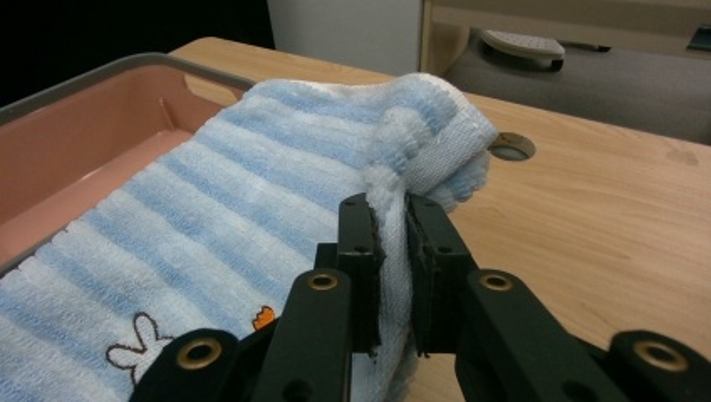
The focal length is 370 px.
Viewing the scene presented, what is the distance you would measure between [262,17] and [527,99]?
1.11 m

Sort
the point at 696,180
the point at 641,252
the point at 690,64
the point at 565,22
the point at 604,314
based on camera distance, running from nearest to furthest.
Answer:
the point at 604,314 → the point at 641,252 → the point at 696,180 → the point at 565,22 → the point at 690,64

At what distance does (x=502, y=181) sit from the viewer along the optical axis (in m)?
0.33

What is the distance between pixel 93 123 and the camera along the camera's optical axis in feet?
1.18

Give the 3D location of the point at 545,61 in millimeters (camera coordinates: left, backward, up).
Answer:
(-895, -1697, 654)

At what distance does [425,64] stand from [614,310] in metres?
1.37

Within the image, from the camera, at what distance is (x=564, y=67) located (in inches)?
64.77

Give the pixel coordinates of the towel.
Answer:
[254, 201]

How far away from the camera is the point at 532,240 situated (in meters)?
0.28

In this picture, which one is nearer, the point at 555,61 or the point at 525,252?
the point at 525,252

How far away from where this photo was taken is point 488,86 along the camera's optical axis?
1587 millimetres

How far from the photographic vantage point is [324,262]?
0.08m

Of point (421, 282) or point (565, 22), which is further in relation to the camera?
point (565, 22)

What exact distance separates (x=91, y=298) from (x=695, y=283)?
344 millimetres

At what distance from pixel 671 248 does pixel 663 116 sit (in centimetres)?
146.2

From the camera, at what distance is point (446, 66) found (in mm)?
1681

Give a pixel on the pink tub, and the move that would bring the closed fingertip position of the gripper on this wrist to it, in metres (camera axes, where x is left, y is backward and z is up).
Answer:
[74, 136], offset (0.280, -0.237, 0.069)

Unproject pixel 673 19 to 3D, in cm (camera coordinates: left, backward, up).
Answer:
(-88.4, -100.8, 50.4)

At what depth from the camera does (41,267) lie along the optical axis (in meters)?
0.11
